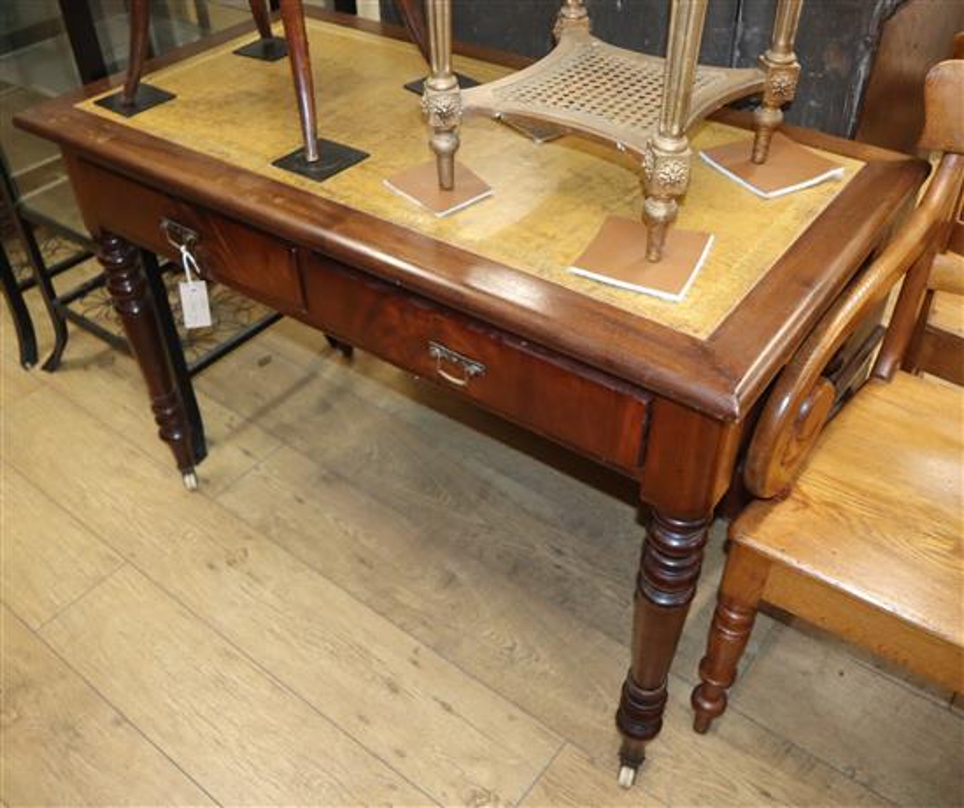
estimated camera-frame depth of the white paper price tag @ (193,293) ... 2.02 m
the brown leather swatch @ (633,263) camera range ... 1.64 m
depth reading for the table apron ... 1.78 m
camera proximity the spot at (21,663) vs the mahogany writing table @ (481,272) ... The mahogany writing table @ (481,272)
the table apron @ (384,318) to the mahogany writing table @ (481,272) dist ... 0.18 m
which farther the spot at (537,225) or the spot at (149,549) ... The spot at (149,549)
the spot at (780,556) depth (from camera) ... 1.71 m
